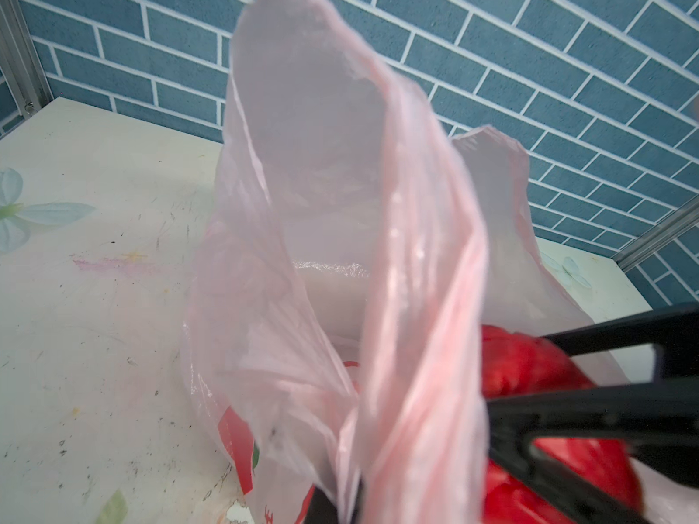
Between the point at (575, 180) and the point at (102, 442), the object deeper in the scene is the point at (575, 180).
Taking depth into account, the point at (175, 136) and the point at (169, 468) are 43.3 cm apart.
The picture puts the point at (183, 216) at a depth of 36.6 cm.
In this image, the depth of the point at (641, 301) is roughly 65.3 cm.
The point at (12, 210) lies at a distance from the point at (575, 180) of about 85.5 cm.
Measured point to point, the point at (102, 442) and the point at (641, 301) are 93.2 cm apart.
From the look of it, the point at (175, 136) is 46.0 cm from the camera.
